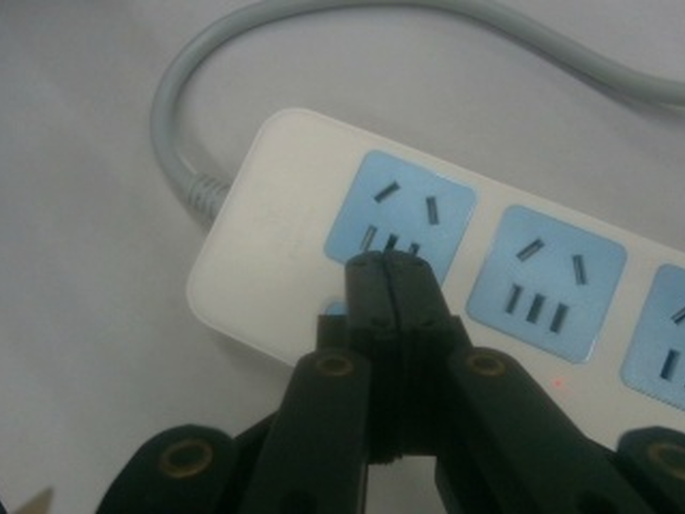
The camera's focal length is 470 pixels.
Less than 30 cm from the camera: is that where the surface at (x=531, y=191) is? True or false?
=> true
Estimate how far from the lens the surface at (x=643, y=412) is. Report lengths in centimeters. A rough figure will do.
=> About 12 cm from the camera.
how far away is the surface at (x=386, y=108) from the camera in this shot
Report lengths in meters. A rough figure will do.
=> Maybe 0.17 m.
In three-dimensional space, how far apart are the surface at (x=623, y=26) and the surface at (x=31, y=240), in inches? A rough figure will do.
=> approx 9 in
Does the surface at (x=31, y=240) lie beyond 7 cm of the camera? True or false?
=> true
